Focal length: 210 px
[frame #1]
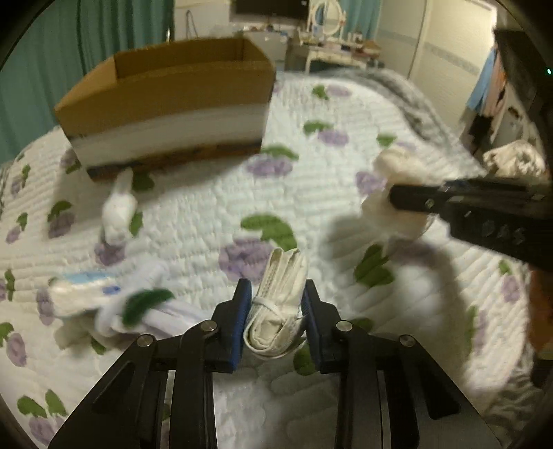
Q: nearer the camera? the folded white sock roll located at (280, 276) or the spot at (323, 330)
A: spot at (323, 330)
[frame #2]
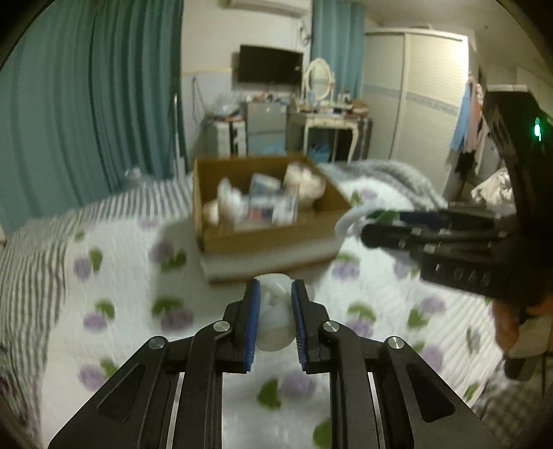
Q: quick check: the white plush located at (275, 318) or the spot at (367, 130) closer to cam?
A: white plush located at (275, 318)
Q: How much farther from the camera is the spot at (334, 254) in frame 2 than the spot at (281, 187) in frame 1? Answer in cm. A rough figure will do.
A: 12
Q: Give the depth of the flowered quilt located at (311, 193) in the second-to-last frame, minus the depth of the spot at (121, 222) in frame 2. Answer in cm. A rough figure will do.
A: -10
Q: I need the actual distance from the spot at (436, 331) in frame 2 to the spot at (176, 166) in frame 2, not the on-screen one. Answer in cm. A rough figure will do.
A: 212
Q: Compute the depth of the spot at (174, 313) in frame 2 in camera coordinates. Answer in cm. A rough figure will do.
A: 25
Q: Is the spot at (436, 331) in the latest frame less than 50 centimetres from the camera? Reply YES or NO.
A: YES
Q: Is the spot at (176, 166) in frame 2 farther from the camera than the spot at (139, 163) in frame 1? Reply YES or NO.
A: YES
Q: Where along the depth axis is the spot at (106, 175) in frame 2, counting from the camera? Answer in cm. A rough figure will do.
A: 152
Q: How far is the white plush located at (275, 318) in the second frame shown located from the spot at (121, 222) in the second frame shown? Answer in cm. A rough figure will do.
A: 34
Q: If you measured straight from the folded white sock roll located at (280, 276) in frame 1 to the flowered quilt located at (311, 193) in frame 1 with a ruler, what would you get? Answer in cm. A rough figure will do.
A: 12
